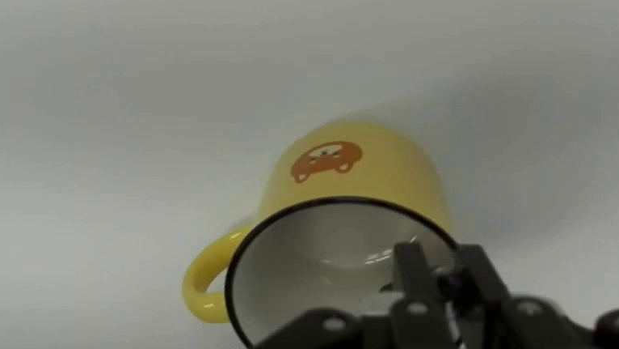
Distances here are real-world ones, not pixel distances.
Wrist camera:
- measured distance the spot at pixel (84,118) to the spot at pixel (3,4): 5.7 centimeters.
- Euclidean the spot at pixel (94,117)–the spot at pixel (46,223): 7.2 centimeters.
- Euclidean the spot at pixel (99,238)–the spot at pixel (423,337): 24.9 centimeters.
- measured depth of the spot at pixel (99,238): 32.3 centimeters.
- depth reading for the spot at pixel (423,337): 11.4 centimeters.
